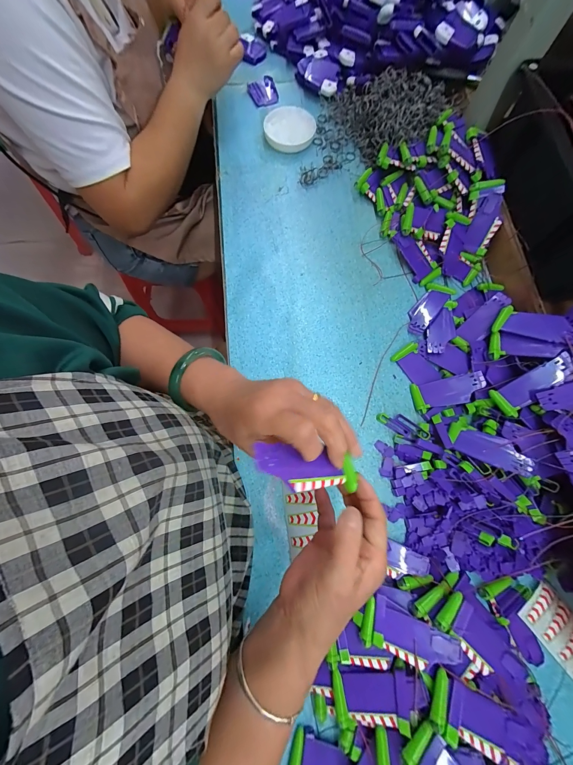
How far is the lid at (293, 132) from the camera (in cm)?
50.8
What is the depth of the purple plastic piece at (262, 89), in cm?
54.3
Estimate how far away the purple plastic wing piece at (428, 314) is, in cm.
42.4
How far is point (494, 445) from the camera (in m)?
0.343
